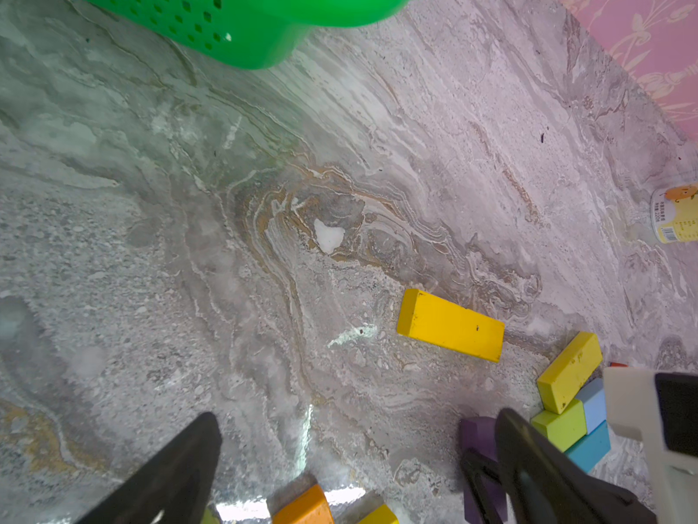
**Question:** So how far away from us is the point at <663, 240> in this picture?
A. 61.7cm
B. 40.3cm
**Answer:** B

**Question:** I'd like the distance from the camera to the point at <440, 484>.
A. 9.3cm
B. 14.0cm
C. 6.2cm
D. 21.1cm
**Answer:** D

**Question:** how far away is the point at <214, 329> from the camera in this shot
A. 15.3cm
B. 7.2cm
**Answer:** A

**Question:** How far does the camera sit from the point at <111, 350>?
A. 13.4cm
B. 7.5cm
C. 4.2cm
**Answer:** A

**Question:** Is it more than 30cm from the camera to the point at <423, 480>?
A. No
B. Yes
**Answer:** A

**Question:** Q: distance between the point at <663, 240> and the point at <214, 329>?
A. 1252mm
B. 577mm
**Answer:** B

